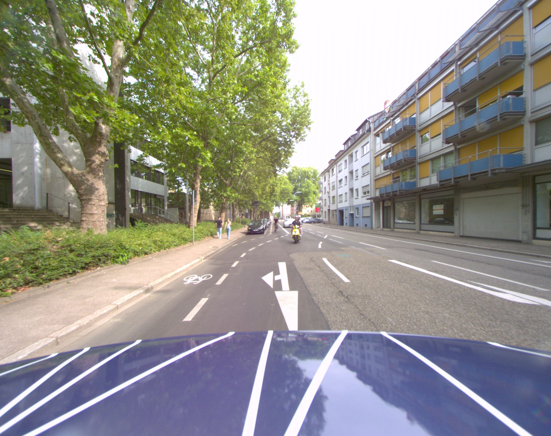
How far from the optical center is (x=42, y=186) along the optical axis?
1330 centimetres

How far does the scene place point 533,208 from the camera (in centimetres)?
1095

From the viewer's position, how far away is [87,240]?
6042 millimetres

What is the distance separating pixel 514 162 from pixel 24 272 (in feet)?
61.3

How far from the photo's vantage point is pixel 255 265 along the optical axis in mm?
7943

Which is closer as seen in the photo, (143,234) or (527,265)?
(527,265)

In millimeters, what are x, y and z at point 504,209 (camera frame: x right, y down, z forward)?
(12465, -424, 12258)

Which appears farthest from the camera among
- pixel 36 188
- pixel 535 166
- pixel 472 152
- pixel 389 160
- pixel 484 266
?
pixel 389 160

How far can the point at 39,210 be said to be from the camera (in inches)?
502

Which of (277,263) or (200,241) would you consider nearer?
(277,263)

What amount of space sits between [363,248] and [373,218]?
57.8ft

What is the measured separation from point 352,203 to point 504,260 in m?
26.8

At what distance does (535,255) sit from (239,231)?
80.6ft

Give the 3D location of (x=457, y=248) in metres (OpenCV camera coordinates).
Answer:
(9.60, 1.63, 11.81)

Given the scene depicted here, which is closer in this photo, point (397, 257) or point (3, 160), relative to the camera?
point (397, 257)

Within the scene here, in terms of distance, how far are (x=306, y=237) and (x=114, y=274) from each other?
14378mm

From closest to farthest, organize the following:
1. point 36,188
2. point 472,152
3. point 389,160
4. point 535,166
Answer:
1. point 535,166
2. point 36,188
3. point 472,152
4. point 389,160

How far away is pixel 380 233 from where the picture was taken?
2182 centimetres

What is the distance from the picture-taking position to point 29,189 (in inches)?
524

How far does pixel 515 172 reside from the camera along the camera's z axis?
424 inches

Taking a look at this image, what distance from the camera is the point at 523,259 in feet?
28.6

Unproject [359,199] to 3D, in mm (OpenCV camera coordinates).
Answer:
(12021, -2547, 31856)

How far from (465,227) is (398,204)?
27.9ft
